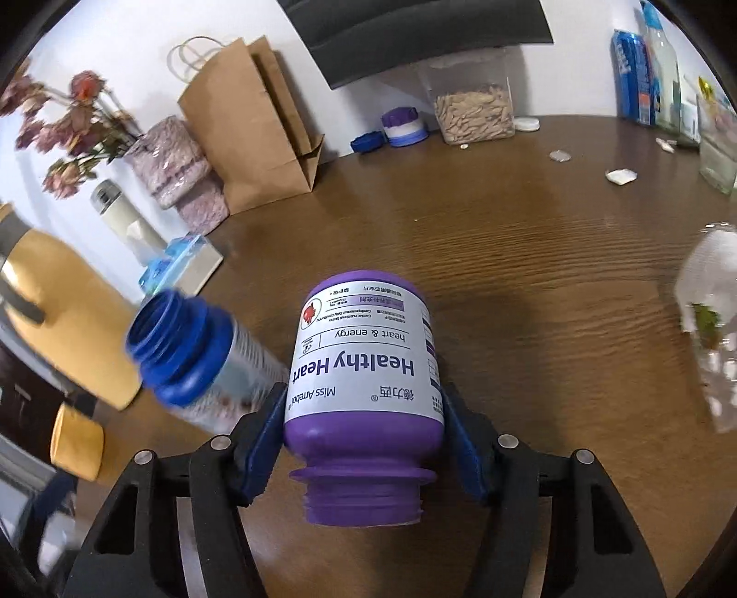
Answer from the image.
For this image, determine the depth of the point at 577,260.
a) 5.1 cm
b) 10.2 cm
c) 7.2 cm
d) 14.6 cm
-> d)
The point at 170,158 vs the point at 429,435: is the first one nearer the camera?
a) No
b) Yes
-> a)
Compared with the point at 588,416, is the point at 136,295 closer to the camera?
a) No
b) Yes
-> a)
Find the depth of the point at 185,368.
a) 6.6 cm
b) 17.7 cm
c) 29.0 cm
d) 10.8 cm
-> d)
What is the depth value of the point at 305,522?
a) 23.6 cm
b) 11.9 cm
-> b)
